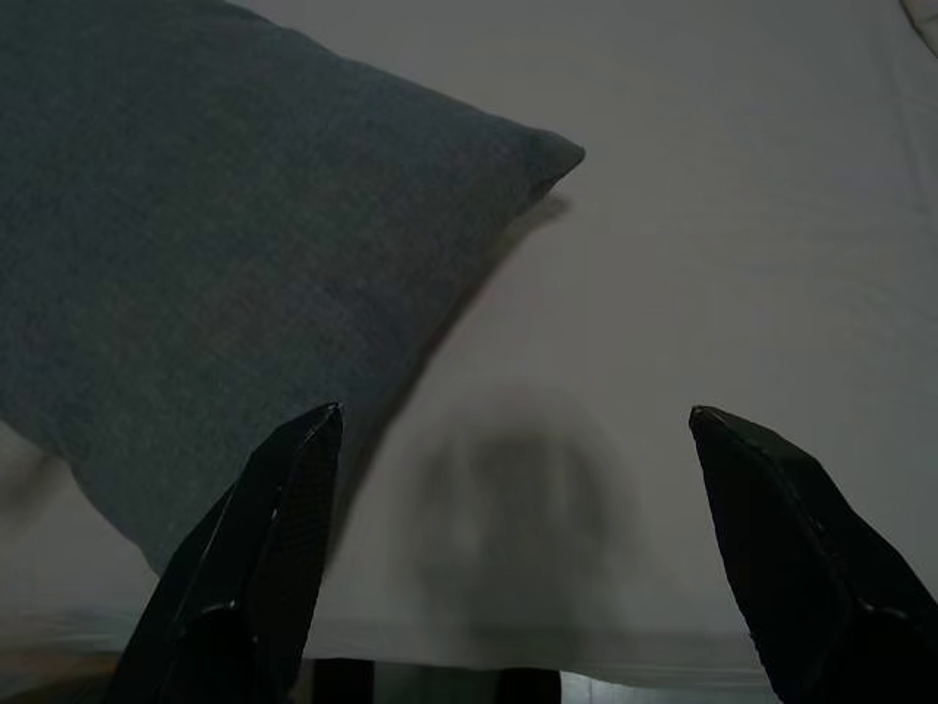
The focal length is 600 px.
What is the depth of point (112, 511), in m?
0.224
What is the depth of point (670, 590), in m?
0.274
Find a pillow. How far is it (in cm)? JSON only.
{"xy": [207, 248], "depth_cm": 23.5}
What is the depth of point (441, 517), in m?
0.295
